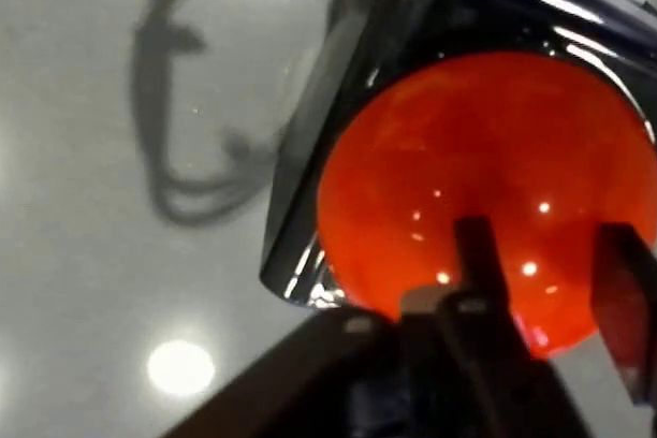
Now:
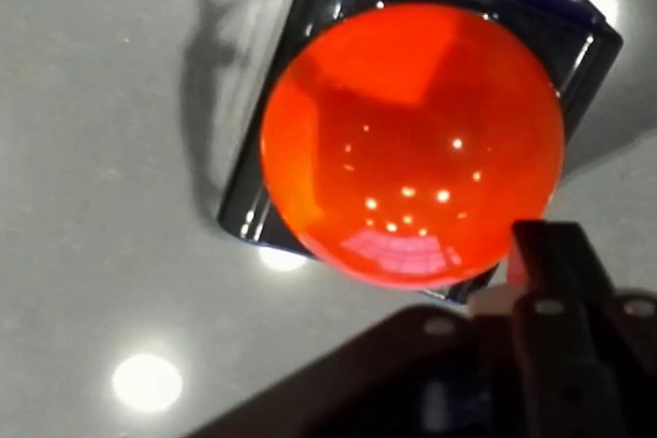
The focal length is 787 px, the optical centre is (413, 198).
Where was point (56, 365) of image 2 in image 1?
[94, 357]
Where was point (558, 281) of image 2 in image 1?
on the gripper
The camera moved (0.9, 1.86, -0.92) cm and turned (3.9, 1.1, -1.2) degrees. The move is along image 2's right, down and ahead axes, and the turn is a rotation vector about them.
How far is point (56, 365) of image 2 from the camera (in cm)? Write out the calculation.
Same point in image 1: (94, 357)
Lens distortion: small
With the camera's turn undone = (94, 357) rotated by (-3.9, -1.1, 1.2) degrees = (67, 408)
Parallax in y = 408 − 365 = 43 px
Pixels from centre = 408 − 198 = 210 px
Depth = (focal length × move down − pixels from centre × move ahead) ÷ parallax = (787 × 1.86 − 210 × (-0.92)) ÷ 43 = (1463.82 − (-193.2)) ÷ 43 = 1657.02 ÷ 43 = 38.5 cm
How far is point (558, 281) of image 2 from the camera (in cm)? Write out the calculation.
Same point in image 1: it moves with the camera, so can't triangulate
Depth ≈ 13.9 cm
